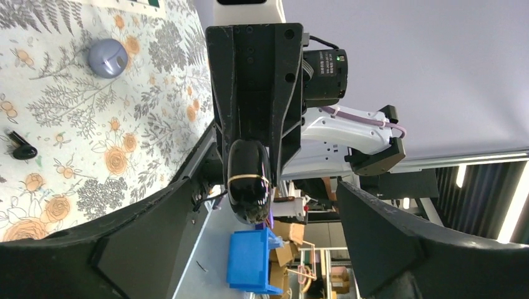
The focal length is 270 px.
Report the distance the black earbud lies ahead of the fingertips along the gripper's heading. Tell me briefly.
=> About 9.1 cm.
Sideways distance, fingertips to the black earbud? Answer in a sentence.
=> It's 24.3 cm to the left.
